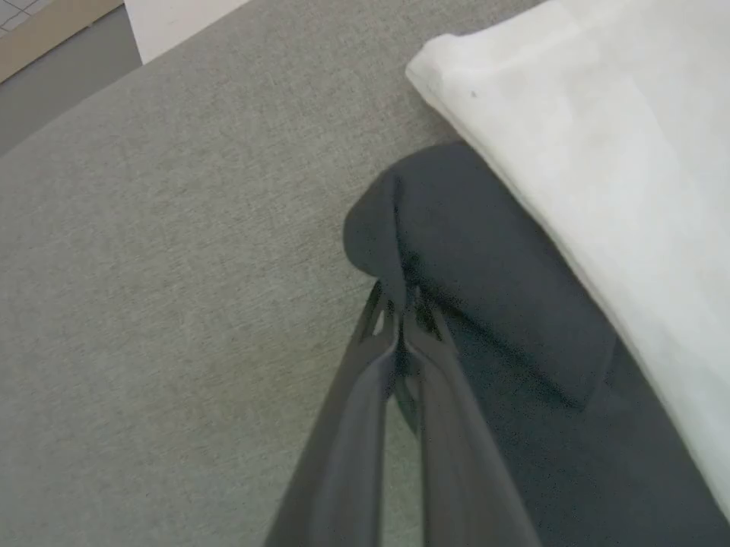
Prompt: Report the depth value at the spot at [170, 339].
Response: roughly 15.8 cm

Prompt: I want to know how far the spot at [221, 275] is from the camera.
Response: roughly 15.1 cm

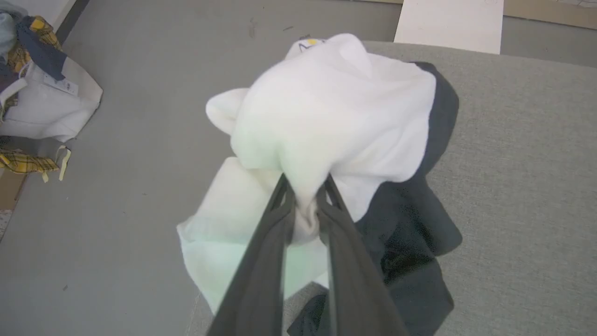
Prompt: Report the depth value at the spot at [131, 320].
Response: roughly 67.4 cm

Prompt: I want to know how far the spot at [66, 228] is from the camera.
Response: roughly 82.2 cm

